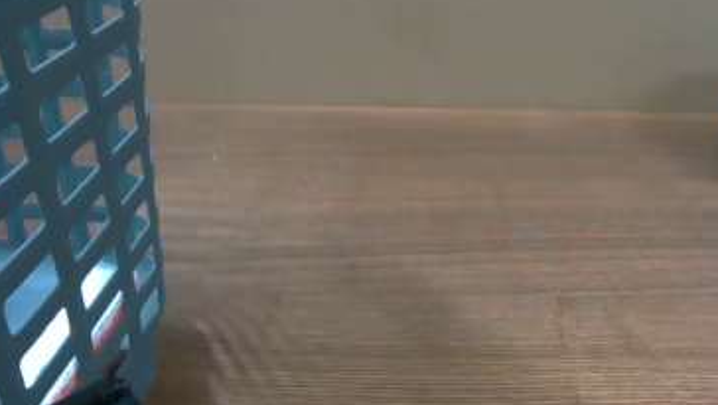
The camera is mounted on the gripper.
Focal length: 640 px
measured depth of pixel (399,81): 616 mm
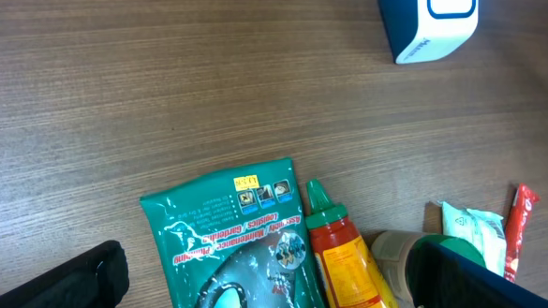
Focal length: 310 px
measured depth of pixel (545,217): 404 mm
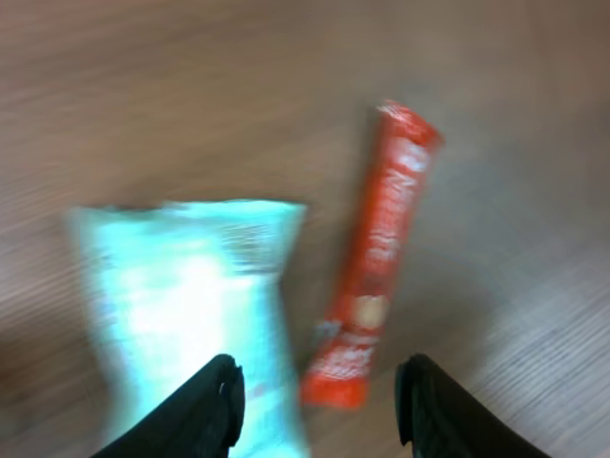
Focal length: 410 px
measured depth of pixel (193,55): 183 mm
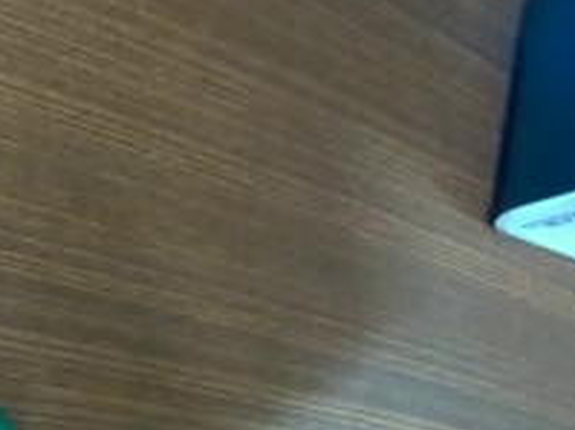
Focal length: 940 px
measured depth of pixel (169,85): 272 mm
